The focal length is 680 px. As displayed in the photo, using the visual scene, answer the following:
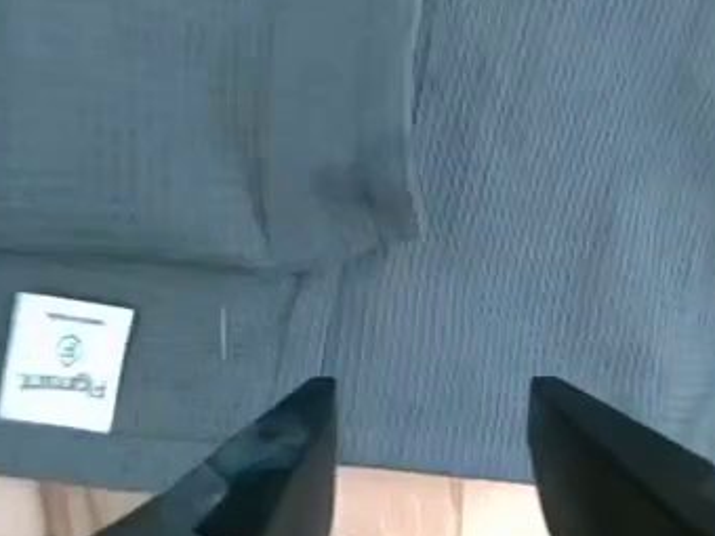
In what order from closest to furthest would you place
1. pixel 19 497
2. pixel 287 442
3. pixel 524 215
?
pixel 287 442, pixel 19 497, pixel 524 215

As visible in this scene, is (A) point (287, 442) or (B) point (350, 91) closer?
(A) point (287, 442)

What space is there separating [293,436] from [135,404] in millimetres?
119

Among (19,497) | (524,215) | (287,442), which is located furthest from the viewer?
(524,215)

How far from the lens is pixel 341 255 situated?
201 mm

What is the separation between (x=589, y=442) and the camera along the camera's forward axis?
0.272 ft

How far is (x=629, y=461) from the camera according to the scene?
74 millimetres

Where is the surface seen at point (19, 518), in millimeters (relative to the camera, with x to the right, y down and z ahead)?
(-90, 67, 179)

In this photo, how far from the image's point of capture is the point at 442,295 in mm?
217

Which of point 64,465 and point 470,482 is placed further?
point 470,482

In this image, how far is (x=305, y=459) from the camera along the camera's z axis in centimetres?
7.5

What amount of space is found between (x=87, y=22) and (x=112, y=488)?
0.400 ft

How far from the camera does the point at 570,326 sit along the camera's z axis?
238mm

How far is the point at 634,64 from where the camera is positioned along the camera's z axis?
230mm

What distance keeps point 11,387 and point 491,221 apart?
0.146m

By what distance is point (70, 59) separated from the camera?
6.55 inches

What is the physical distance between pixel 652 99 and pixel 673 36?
0.023m

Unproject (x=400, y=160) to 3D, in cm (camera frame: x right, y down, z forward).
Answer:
(1.3, -3.2, 20.3)

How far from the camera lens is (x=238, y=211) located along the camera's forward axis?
18.8 centimetres

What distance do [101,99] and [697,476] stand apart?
0.155 meters

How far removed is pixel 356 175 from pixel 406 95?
2.8 cm

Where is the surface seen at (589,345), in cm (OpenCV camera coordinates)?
(8.4, 2.8, 24.3)

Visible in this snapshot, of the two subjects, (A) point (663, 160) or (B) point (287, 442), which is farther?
(A) point (663, 160)
